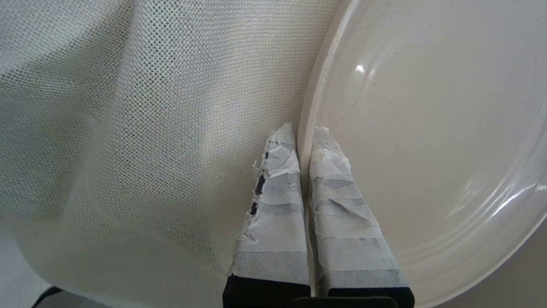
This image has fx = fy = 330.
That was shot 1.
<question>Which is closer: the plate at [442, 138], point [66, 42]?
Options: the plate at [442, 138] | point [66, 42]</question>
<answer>point [66, 42]</answer>
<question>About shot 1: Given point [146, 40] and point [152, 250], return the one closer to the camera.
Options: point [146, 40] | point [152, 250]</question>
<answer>point [146, 40]</answer>
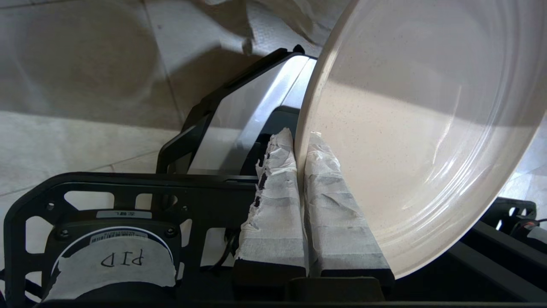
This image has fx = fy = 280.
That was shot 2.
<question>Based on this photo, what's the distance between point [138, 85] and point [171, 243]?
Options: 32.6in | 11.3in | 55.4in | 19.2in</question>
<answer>19.2in</answer>
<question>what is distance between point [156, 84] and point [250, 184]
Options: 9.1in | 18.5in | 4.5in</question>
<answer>18.5in</answer>
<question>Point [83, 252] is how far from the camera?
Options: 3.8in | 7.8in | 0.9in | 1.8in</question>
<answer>7.8in</answer>
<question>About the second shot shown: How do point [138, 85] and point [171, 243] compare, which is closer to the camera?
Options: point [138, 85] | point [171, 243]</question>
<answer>point [171, 243]</answer>
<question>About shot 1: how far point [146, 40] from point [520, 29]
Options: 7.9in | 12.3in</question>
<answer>7.9in</answer>
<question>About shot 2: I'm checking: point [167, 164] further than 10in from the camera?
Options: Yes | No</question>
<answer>Yes</answer>
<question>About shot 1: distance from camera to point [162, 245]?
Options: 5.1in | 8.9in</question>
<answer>5.1in</answer>
